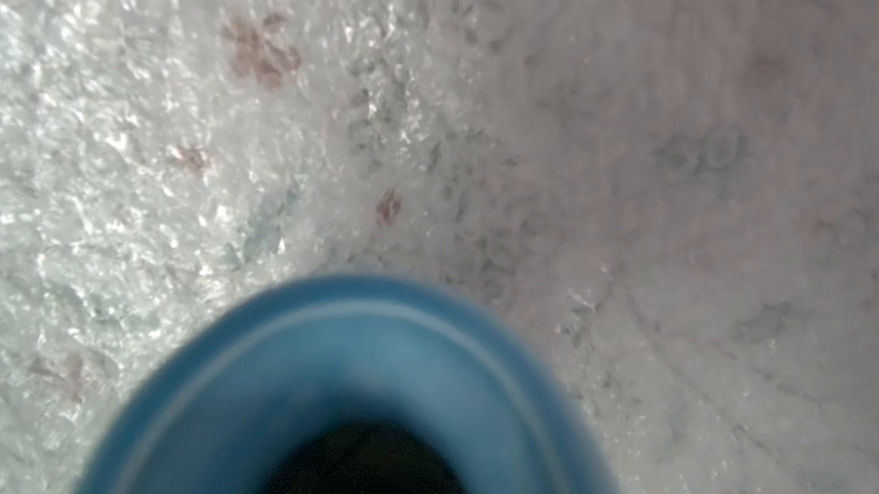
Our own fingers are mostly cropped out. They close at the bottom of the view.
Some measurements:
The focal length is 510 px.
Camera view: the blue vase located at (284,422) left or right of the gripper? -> left
